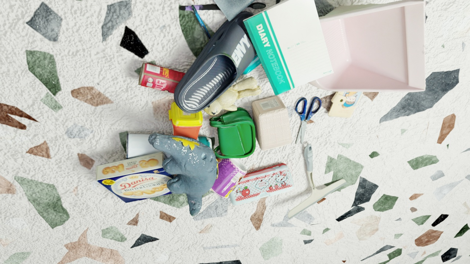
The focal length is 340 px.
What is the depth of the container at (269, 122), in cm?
89.8
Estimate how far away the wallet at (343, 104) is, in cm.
94.3
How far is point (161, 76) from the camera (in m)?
0.758
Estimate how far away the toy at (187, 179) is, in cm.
84.5
